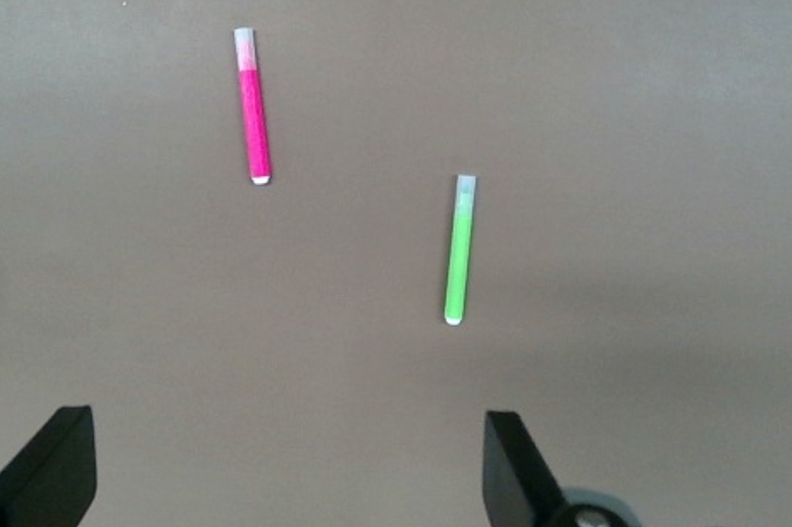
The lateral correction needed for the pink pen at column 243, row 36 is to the left.
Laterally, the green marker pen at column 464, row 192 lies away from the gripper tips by 0.121 m right.
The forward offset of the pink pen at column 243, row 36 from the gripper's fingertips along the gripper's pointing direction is 0.414 m.
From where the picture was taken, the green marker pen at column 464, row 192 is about 0.571 m away.
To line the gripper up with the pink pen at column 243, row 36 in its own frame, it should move 0.067 m left and 0.138 m up.
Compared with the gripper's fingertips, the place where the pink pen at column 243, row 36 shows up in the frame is higher.
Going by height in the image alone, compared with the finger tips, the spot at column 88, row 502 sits lower.
